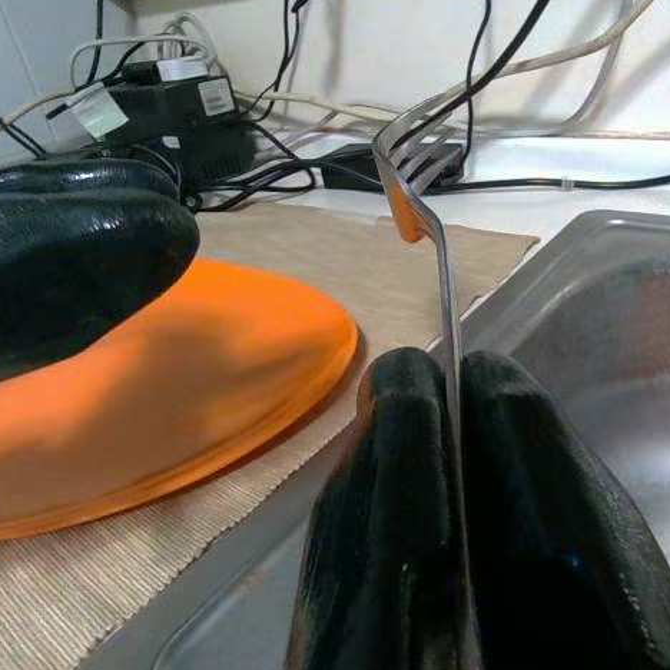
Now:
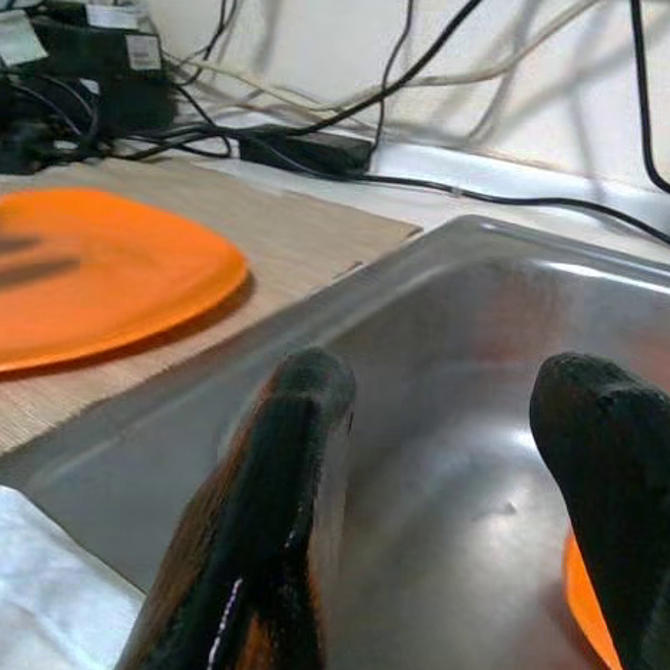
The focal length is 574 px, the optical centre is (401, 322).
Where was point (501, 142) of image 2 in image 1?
[613, 118]
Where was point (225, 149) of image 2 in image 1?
[309, 180]
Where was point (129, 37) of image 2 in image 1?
[201, 85]
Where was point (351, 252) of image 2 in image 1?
[465, 284]
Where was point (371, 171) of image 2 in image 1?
[465, 176]
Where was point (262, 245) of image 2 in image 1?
[366, 291]
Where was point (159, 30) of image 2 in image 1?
[228, 71]
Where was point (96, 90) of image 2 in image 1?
[176, 145]
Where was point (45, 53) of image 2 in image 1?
[126, 119]
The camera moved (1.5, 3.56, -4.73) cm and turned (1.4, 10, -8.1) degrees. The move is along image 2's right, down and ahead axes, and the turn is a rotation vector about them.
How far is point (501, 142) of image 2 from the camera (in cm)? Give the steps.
Match in image 1: (613, 118)
Lens distortion: small
Corrected for the turn = (613, 118) rotated by (-1.4, -10, 8.1) degrees = (528, 167)
Shift in x = 528 - 501 = 27 px
Pixels from centre = 528 - 401 = 127 px
Depth = (focal length * move right - pixels from centre * move ahead) / shift = (574 * 1.5 - 127 * (-4.73)) / 27 = (861 - (-600.71)) / 27 = 1461.71 / 27 = 54.1 cm
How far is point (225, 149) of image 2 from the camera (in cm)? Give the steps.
Match in image 1: (309, 180)
Lens distortion: small
Corrected for the turn = (309, 180) rotated by (-1.4, -10, 8.1) degrees = (225, 170)
Shift in y = 170 - 149 = 21 px
Pixels from centre = 170 - 322 = -152 px
Depth = (focal length * move down - pixels from centre * move ahead) / shift = (574 * 3.56 - (-152) * (-4.73)) / 21 = (2043.44 - 718.96) / 21 = 1324.48 / 21 = 63.1 cm
